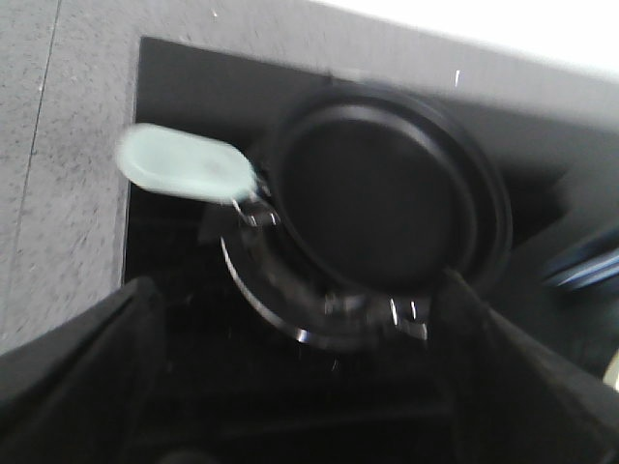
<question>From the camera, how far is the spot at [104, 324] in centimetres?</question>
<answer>approx. 8.5 centimetres</answer>
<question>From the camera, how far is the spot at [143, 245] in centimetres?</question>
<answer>approx. 31.7 centimetres</answer>
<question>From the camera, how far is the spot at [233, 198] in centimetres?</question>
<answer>approx. 24.0 centimetres</answer>
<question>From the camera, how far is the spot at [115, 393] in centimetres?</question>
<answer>approx. 8.8 centimetres</answer>
